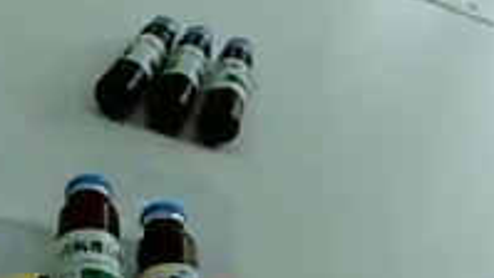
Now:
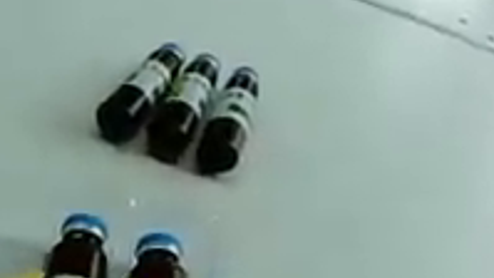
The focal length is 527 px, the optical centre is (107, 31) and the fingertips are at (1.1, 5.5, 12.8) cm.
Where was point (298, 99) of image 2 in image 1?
[291, 68]
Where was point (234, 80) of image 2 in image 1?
[228, 51]
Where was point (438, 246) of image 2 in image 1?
[439, 206]
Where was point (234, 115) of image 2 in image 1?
[232, 85]
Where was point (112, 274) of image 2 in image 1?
[123, 235]
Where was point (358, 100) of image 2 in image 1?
[350, 68]
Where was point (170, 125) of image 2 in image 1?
[168, 97]
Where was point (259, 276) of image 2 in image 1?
[268, 241]
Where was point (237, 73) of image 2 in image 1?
[229, 44]
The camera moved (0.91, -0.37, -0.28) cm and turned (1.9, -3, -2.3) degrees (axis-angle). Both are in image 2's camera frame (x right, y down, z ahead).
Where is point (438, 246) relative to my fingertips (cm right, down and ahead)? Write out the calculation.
Same point in image 1: (439, 206)
Lens distortion: too large to triangulate
Depth by eye ≈ 18.4 cm
Right of the camera ≈ 14.6 cm
Down from the camera ≈ 9.5 cm
Offset = (right, down, depth) - fingertips = (14.6, 9.5, 18.4) - (1.1, 5.5, 12.8) = (13.5, 4.0, 5.6) cm
Is that point where the fingertips would close? no
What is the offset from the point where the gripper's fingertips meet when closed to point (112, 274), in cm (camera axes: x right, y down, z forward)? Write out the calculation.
Same point in image 1: (123, 235)
Lens distortion: noticeable, but triangulation still works here
With the camera's turn undone = (123, 235) rotated by (-1.9, 3, 2.3) degrees = (142, 257)
Parallax in x = 142 - 112 = 30 px
Pixels from centre = 142 - 107 = 35 px
Depth = (focal length × move right - pixels from centre × move ahead) / parallax = (527 × 0.91 - 35 × (-0.28)) / 30 = (479.57 - (-9.8)) / 30 = 489.37 / 30 = 16.3 cm
Right of the camera ≈ 0.2 cm
Down from the camera ≈ 8.1 cm
Offset = (right, down, depth) - fingertips = (0.2, 8.1, 16.3) - (1.1, 5.5, 12.8) = (-0.9, 2.6, 3.5) cm
Is that point where the fingertips would close? no
